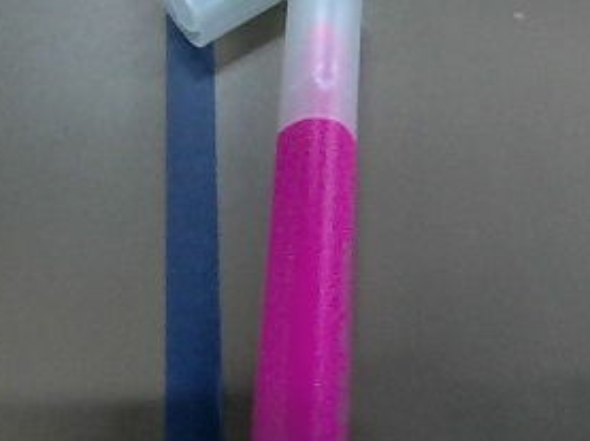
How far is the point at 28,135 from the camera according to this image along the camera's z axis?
19.6cm

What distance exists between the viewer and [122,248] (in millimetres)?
187

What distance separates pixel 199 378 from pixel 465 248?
57 millimetres

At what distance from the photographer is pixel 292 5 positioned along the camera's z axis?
7.98 inches

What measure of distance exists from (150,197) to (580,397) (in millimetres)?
88

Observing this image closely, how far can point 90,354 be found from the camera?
0.178m

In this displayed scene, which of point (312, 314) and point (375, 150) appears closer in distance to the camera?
point (312, 314)

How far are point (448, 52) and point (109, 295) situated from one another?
88mm

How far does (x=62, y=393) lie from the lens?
0.574 feet

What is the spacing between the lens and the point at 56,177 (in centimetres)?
19.2

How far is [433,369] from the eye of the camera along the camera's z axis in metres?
0.182

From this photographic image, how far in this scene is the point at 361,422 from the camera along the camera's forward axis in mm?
177

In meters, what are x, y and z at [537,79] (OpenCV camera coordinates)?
(0.051, -0.029, 0.209)

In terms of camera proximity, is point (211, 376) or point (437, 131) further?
point (437, 131)

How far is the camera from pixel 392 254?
0.626ft

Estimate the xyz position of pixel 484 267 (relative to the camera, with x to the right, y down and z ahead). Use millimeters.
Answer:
(36, 9, 191)

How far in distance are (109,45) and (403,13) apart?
63 millimetres

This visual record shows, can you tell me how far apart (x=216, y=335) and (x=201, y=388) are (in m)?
0.010

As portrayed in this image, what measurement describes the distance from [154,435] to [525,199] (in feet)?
0.278

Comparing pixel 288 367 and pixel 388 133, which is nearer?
pixel 288 367

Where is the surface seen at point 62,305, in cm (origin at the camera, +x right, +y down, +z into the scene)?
(-4.3, 1.6, 18.2)
